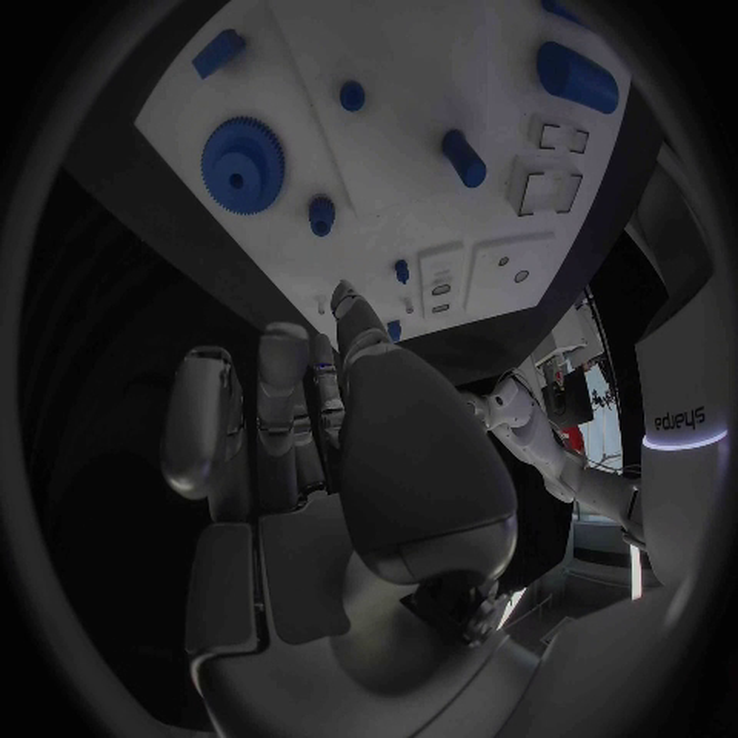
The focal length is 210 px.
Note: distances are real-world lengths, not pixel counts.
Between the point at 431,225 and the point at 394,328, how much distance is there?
14.6 centimetres

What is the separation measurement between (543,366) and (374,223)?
1.88 metres

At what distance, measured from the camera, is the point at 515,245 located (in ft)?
0.60

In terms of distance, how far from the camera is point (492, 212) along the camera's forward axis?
16.1 centimetres

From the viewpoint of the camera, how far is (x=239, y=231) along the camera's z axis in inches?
6.04

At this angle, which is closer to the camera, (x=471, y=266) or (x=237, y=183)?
(x=237, y=183)

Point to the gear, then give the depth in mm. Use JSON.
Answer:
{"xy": [239, 168], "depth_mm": 96}

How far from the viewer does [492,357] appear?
1.629 ft

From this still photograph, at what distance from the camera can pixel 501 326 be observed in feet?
1.19

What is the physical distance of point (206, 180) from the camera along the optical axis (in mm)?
99

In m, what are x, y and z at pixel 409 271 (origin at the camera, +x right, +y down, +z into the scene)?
(0.053, -0.091, 0.228)

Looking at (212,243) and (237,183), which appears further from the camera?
(212,243)

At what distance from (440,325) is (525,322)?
0.21m

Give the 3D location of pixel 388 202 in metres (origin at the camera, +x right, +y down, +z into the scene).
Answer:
(0.020, -0.109, 0.147)

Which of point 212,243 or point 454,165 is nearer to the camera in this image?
point 454,165

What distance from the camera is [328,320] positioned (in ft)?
0.95

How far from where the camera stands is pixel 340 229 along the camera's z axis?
0.17 metres

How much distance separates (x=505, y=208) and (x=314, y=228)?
186 mm
